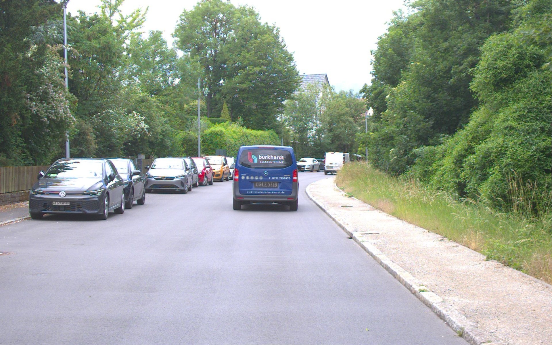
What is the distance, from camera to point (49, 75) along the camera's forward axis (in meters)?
27.2

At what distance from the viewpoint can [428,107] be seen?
3933 cm

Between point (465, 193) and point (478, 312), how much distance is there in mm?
18649

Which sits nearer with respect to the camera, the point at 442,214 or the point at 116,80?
the point at 442,214

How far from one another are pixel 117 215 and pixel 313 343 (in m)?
17.6

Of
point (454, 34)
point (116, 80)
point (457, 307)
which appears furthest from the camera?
point (116, 80)

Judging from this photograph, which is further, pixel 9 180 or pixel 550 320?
pixel 9 180

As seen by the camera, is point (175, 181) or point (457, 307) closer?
point (457, 307)

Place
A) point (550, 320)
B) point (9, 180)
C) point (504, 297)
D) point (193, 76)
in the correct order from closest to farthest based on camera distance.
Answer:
point (550, 320), point (504, 297), point (9, 180), point (193, 76)

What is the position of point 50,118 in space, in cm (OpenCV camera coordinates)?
(-682, -153, 3008)

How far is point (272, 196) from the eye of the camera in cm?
2699

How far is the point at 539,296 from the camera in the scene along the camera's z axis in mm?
10492

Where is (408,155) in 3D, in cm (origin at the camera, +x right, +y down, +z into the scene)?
(572, -55, 4201)

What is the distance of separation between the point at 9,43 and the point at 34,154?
19.4 feet

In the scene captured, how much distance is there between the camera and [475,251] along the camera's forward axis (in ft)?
50.7

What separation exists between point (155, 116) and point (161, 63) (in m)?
11.5

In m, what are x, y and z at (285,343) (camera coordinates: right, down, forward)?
(0.09, 1.45, 8.22)

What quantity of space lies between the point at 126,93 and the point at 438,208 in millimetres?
24365

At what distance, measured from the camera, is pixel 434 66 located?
3962 cm

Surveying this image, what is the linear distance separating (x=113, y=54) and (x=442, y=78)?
46.1 ft

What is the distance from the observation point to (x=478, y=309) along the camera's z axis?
31.9 feet

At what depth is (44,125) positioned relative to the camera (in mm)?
30109

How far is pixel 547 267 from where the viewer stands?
1173 cm
